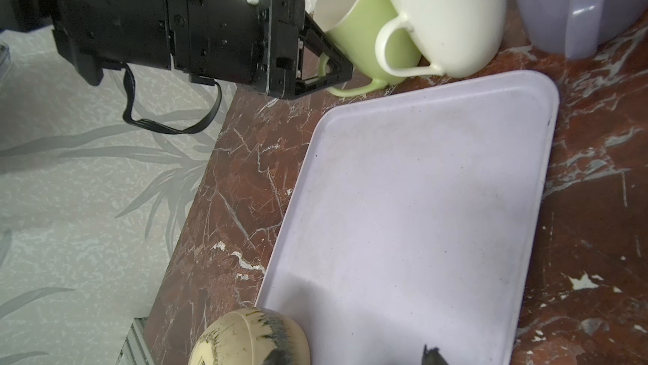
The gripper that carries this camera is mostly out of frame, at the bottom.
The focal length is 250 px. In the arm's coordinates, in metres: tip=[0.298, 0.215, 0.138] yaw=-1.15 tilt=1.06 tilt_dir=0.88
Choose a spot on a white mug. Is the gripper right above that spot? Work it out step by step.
White mug: pixel (447, 28)
Going straight down, the gripper lands at: (452, 351)
Gap right in the picture ≈ 0.055 m
Gap up in the picture ≈ 0.210 m
Picture right, in the arm's axes = (cos(yaw), sin(yaw)) = (cos(-1.15), sin(-1.15)) = (0.408, -0.913)
Picture up, in the arm's axes = (-sin(yaw), cos(yaw)) = (0.913, 0.408)
Move = gap right · picture right + gap up · picture up = 0.055 · (0.408, -0.913) + 0.210 · (0.913, 0.408) = (0.214, 0.035) m
New position = tip + move = (0.298, 0.215) + (0.214, 0.035) = (0.512, 0.250) m
Length of the move = √(0.214² + 0.035²) = 0.217 m
Lined up (within 0.02 m)? 0.217 ≥ 0.02, so no
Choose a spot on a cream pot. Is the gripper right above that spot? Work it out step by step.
Cream pot: pixel (233, 359)
Going straight down, the gripper lands at: (452, 351)
Gap right in the picture ≈ -0.151 m
Gap up in the picture ≈ -0.006 m
Picture right, in the arm's axes = (cos(yaw), sin(yaw)) = (cos(-1.15), sin(-1.15)) = (0.408, -0.913)
Picture up, in the arm's axes = (-sin(yaw), cos(yaw)) = (0.913, 0.408)
Move = gap right · picture right + gap up · picture up = -0.151 · (0.408, -0.913) + (-0.006) · (0.913, 0.408) = (-0.067, 0.135) m
New position = tip + move = (0.298, 0.215) + (-0.067, 0.135) = (0.231, 0.350) m
Length of the move = √((-0.067)² + 0.135²) = 0.151 m
Lined up (within 0.02 m)? 0.151 ≥ 0.02, so no
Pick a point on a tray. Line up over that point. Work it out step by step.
Tray: pixel (427, 204)
Going straight down, the gripper lands at: (452, 351)
Gap right in the picture ≈ -0.003 m
Gap up in the picture ≈ 0.112 m
Picture right, in the arm's axes = (cos(yaw), sin(yaw)) = (cos(-1.15), sin(-1.15)) = (0.408, -0.913)
Picture up, in the arm's axes = (-sin(yaw), cos(yaw)) = (0.913, 0.408)
Move = gap right · picture right + gap up · picture up = -0.003 · (0.408, -0.913) + 0.112 · (0.913, 0.408) = (0.101, 0.048) m
New position = tip + move = (0.298, 0.215) + (0.101, 0.048) = (0.399, 0.263) m
Length of the move = √(0.101² + 0.048²) = 0.112 m
Lined up to begin with (within 0.02 m)? 0.112 ≥ 0.02, so no
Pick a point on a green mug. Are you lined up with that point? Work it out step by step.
Green mug: pixel (363, 36)
Going straight down, the gripper lands at: (452, 351)
Gap right in the picture ≈ -0.014 m
Gap up in the picture ≈ 0.251 m
Picture right, in the arm's axes = (cos(yaw), sin(yaw)) = (cos(-1.15), sin(-1.15)) = (0.408, -0.913)
Picture up, in the arm's axes = (-sin(yaw), cos(yaw)) = (0.913, 0.408)
Move = gap right · picture right + gap up · picture up = -0.014 · (0.408, -0.913) + 0.251 · (0.913, 0.408) = (0.223, 0.115) m
New position = tip + move = (0.298, 0.215) + (0.223, 0.115) = (0.521, 0.330) m
Length of the move = √(0.223² + 0.115²) = 0.251 m
Lined up (within 0.02 m)? 0.251 ≥ 0.02, so no
